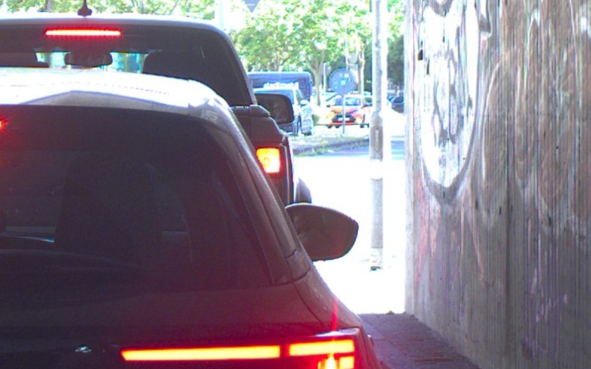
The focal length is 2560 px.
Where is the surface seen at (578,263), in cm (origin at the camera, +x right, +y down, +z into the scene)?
(119, 33, 1082)

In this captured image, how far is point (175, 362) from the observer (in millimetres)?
4289

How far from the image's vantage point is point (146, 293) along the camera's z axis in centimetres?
450

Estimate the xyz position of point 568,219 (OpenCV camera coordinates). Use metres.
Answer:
(1.17, 0.15, 11.04)

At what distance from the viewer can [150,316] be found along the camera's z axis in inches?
177

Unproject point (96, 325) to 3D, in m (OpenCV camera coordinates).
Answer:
(-0.34, 0.24, 4.39)

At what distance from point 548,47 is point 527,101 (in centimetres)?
62

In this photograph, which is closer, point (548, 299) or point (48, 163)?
point (48, 163)

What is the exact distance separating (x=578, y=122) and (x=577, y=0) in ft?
1.67

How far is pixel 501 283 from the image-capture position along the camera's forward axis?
12.9 m

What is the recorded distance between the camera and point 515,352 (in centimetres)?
1235

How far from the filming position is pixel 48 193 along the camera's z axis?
467 centimetres

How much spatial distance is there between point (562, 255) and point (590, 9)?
1248 mm

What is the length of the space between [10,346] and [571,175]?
684cm

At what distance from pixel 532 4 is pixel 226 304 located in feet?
24.6

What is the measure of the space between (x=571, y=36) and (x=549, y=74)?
0.62 meters

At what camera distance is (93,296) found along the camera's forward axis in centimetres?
435

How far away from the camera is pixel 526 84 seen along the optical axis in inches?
476

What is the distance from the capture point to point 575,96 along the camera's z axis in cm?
1074
